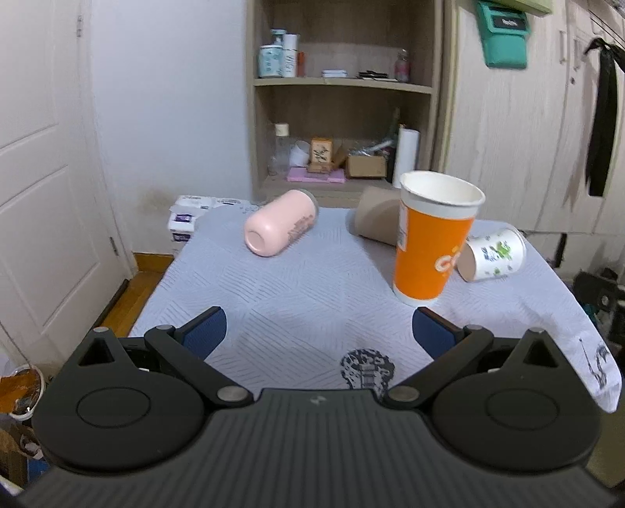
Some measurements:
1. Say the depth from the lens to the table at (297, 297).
32.5 centimetres
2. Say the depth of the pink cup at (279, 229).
37.1 centimetres
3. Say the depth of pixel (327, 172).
89.7 centimetres
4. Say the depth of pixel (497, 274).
33.0 centimetres
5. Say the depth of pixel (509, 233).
33.4 centimetres
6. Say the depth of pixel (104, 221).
117.2 centimetres
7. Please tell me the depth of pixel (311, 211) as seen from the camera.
42.3 centimetres
